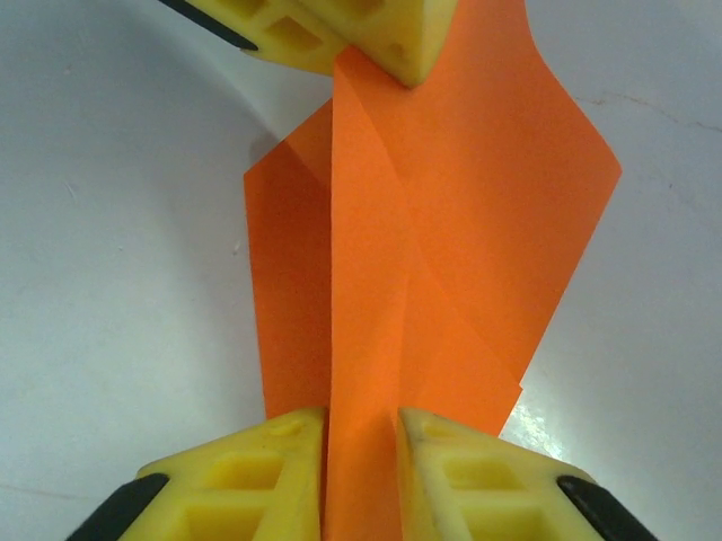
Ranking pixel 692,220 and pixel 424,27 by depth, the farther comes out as pixel 692,220.
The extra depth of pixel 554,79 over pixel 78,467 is 75 millimetres.
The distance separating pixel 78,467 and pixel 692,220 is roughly 213 millimetres.
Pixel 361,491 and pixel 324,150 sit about 96 millimetres from each other.
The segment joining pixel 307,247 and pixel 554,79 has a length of 121 millimetres.
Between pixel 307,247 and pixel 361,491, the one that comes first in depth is pixel 361,491.
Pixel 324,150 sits 137 millimetres from the camera.
